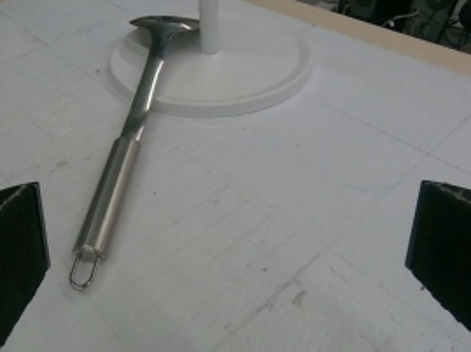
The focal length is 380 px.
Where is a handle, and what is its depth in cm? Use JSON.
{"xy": [91, 244], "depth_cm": 22.9}
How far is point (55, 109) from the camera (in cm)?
35.6
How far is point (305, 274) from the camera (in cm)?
21.8
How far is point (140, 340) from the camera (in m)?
0.198
